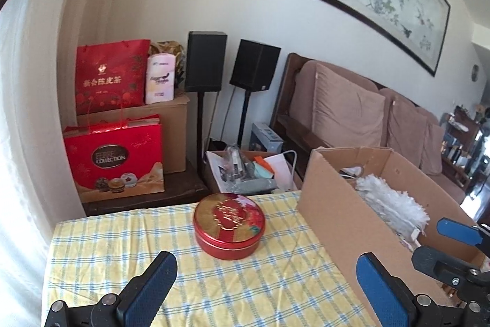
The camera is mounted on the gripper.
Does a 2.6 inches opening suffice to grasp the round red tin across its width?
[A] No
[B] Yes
A
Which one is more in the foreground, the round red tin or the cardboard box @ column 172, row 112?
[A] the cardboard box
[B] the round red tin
B
